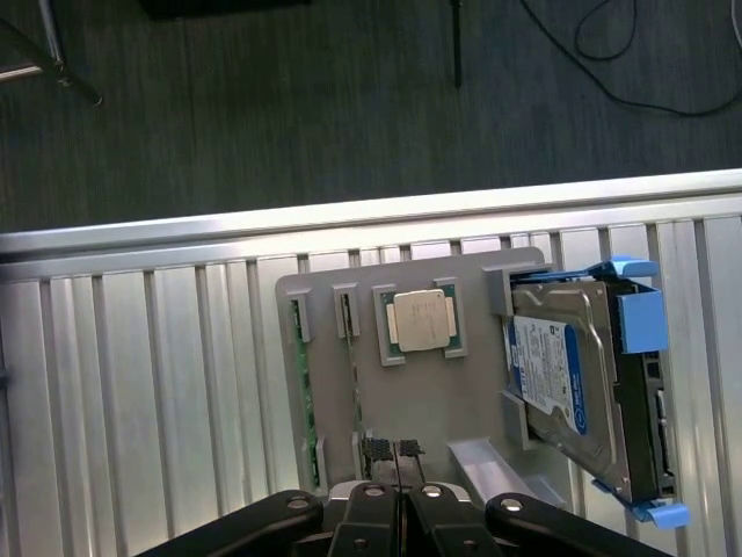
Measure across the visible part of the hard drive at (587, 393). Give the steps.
True span ≈ 10.1 cm
Endpoints: (573, 281), (598, 480)
Apparent span = √((598 - 573)² + (480 - 281)²) = 201 px
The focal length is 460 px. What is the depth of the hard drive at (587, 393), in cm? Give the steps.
Depth = focal length × true span / apparent span = 460 × 10.1 / 201 = 23.1 cm
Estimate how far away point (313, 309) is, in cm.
34.5
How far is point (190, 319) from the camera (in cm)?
35.0
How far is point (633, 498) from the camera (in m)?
0.203
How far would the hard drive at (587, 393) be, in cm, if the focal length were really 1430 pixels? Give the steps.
Depth = focal length × true span / apparent span = 1430 × 10.1 / 201 = 71.9 cm
